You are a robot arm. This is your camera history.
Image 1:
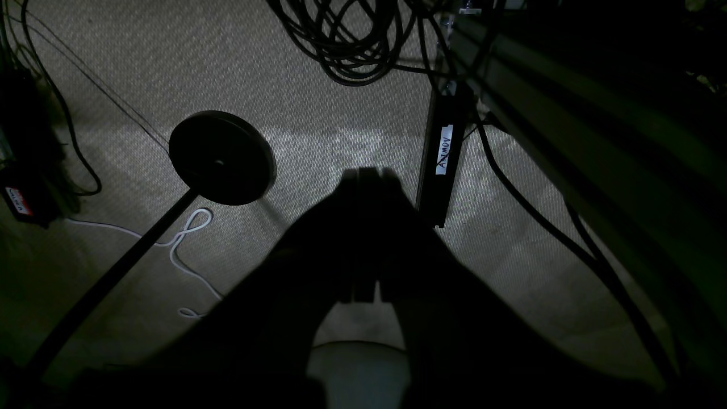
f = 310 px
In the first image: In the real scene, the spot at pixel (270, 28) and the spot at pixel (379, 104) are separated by 105 mm, point to point.
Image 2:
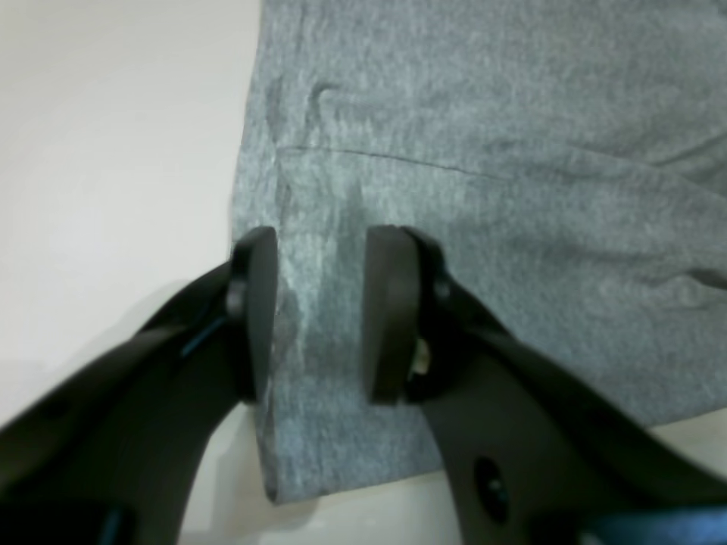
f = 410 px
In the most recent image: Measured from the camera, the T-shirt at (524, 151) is 214 mm away.
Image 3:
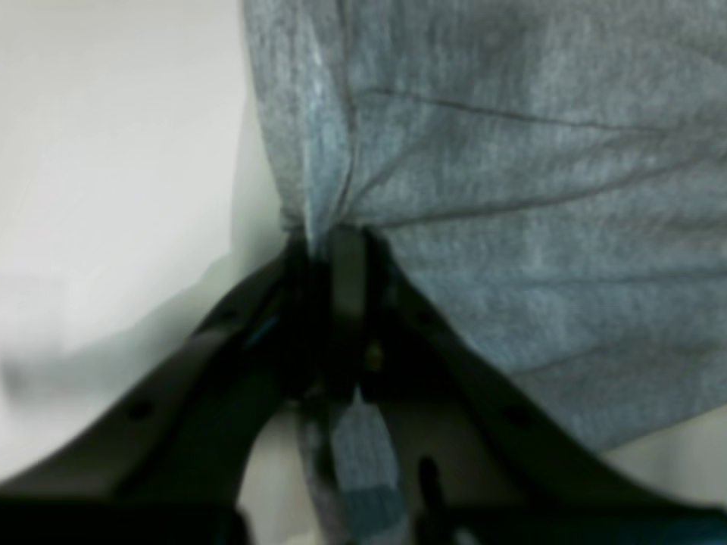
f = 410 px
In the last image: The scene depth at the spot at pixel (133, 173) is 108 mm.
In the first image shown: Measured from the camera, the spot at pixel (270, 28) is 245 mm away.
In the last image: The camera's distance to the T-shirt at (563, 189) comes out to 142 mm.
